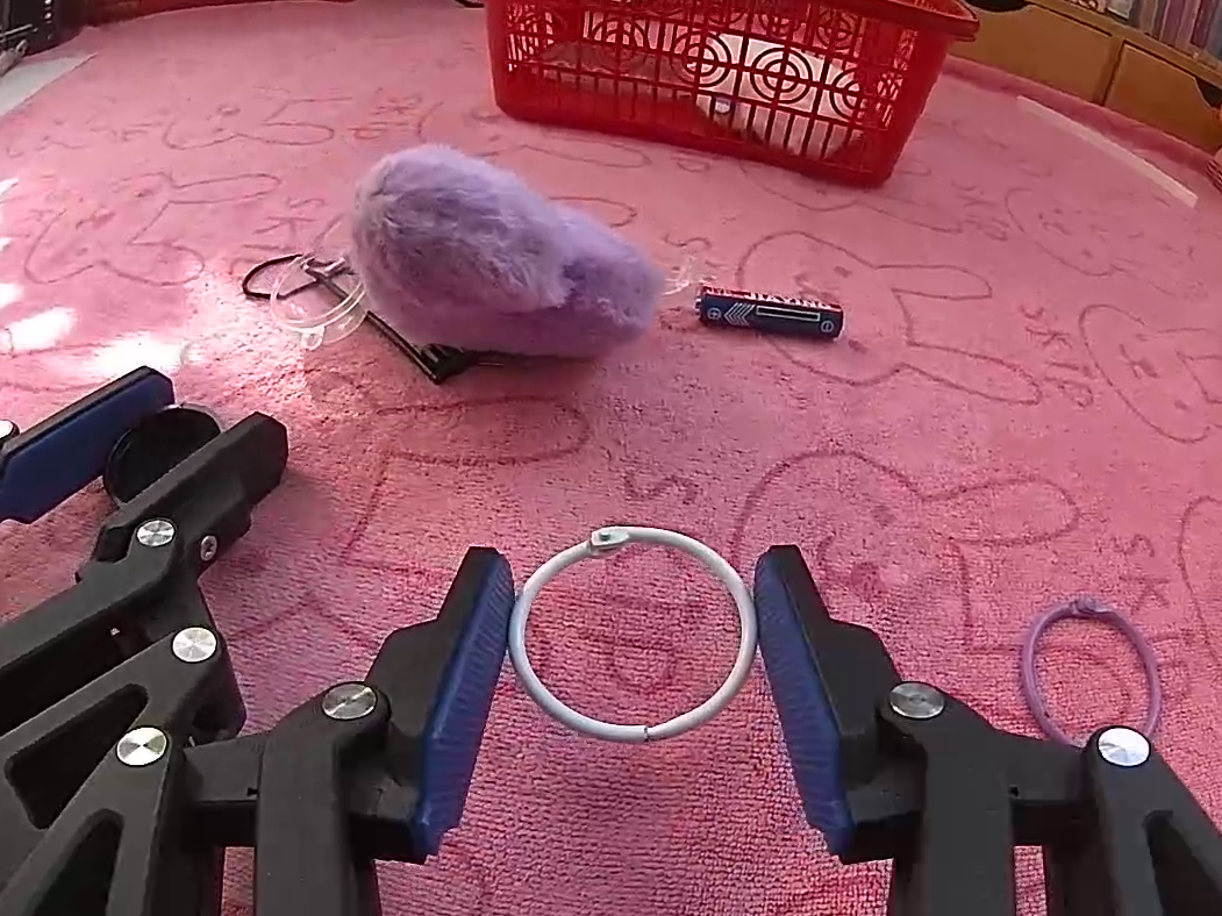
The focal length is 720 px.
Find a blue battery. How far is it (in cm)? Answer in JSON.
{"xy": [769, 310], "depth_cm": 20.0}
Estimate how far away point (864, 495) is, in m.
0.17
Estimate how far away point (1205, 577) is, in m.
0.15
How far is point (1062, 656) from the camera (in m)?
0.14
